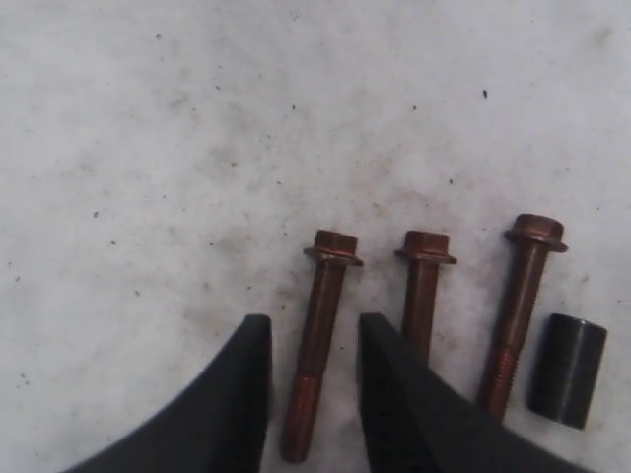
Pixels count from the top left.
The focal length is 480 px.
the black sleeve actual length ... 1.3 inches
